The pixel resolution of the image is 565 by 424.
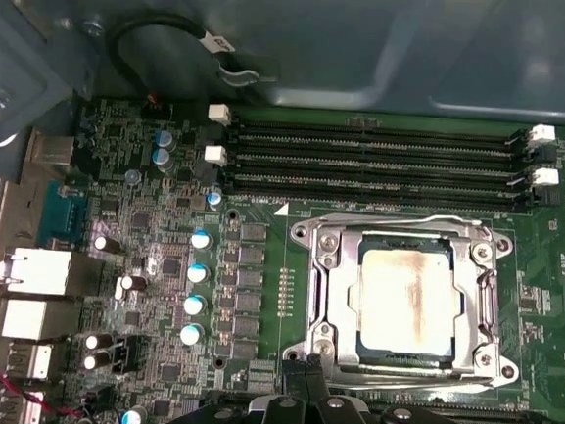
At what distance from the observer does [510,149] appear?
186 mm

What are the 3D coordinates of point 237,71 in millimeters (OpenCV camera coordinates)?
(-20, -62, 174)

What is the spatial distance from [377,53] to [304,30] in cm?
3.1

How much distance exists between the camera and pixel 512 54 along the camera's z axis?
0.15m

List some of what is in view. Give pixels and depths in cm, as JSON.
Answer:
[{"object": "silver cpu cover", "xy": [328, 279], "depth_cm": 17.1}]

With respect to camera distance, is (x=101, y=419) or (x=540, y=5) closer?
(x=540, y=5)

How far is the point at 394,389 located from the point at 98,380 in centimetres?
12.7

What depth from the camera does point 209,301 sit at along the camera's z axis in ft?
0.57

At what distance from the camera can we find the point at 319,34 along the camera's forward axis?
14.8 centimetres

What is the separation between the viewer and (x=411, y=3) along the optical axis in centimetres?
12.8

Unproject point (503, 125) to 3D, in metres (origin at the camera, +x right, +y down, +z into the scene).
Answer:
(0.109, -0.042, 0.191)

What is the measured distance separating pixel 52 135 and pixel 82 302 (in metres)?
0.07

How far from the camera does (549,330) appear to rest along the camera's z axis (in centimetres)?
17.1

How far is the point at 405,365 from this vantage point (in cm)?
16.4

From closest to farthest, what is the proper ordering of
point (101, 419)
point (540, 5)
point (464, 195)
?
point (540, 5), point (101, 419), point (464, 195)

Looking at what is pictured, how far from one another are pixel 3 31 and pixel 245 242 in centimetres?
11.2

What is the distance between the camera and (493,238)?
17.6 cm

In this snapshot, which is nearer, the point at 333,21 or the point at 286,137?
the point at 333,21
